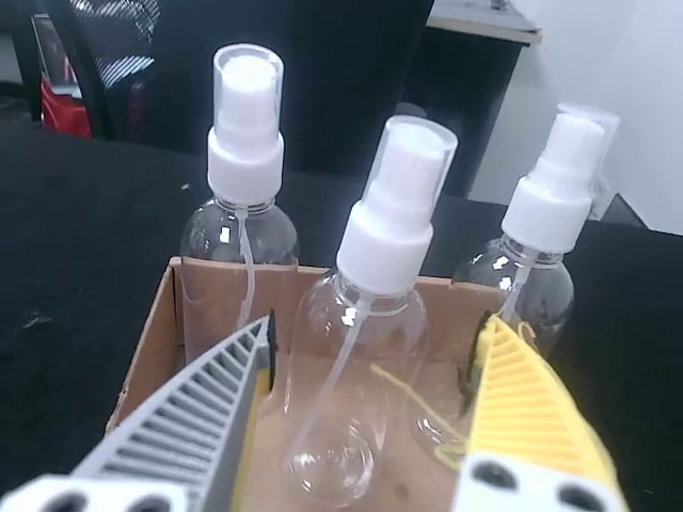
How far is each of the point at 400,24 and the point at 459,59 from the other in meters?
1.041

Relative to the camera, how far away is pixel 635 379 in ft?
1.000

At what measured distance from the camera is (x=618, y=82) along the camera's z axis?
4.584 ft

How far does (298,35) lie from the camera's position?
0.529m

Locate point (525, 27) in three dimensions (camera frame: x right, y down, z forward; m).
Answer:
(0.543, -0.622, 1.360)

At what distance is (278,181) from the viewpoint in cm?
17.0

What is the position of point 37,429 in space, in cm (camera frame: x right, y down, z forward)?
(-12.2, 7.5, 20.4)

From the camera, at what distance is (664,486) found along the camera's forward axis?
24.2 cm

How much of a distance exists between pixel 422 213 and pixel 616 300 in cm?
32.6

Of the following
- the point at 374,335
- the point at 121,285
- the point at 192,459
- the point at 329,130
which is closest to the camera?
the point at 192,459

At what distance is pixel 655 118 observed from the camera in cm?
123.9

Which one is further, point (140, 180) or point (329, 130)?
point (329, 130)

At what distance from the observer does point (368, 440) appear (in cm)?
16.7

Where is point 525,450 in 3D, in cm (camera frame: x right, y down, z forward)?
(3.3, 3.4, 8.3)

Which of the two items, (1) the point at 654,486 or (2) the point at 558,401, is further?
(1) the point at 654,486

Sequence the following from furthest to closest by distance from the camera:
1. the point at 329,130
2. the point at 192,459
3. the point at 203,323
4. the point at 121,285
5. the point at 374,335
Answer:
the point at 329,130
the point at 121,285
the point at 203,323
the point at 374,335
the point at 192,459

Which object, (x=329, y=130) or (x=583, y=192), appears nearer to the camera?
(x=583, y=192)

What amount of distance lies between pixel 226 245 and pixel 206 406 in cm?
8.8

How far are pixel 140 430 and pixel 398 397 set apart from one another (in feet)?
0.295

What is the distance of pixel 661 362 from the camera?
321mm

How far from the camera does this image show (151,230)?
325 mm

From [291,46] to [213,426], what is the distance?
515mm

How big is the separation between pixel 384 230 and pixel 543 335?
0.077 meters
